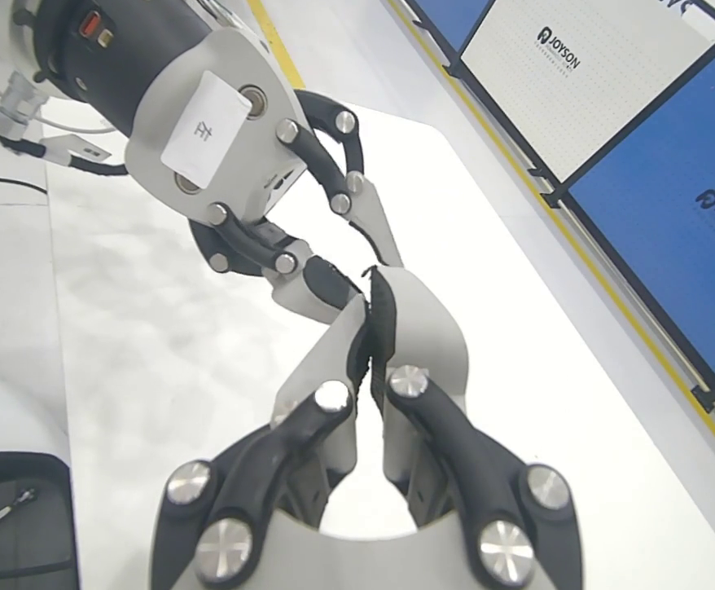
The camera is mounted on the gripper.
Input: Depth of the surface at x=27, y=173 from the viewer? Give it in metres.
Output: 0.998 m
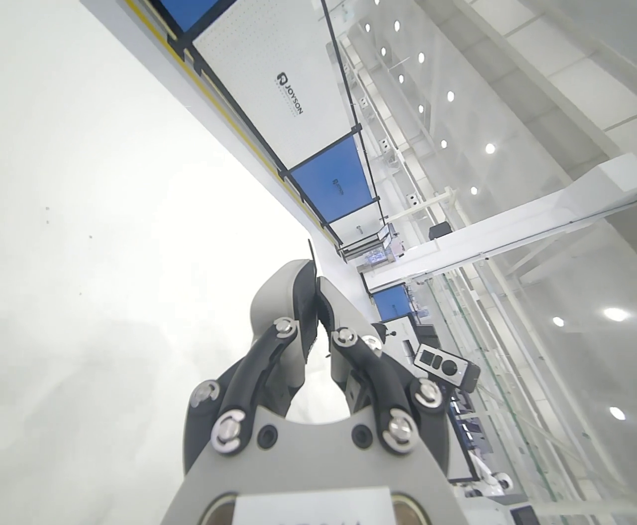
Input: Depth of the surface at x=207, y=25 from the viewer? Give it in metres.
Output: 1.441 m
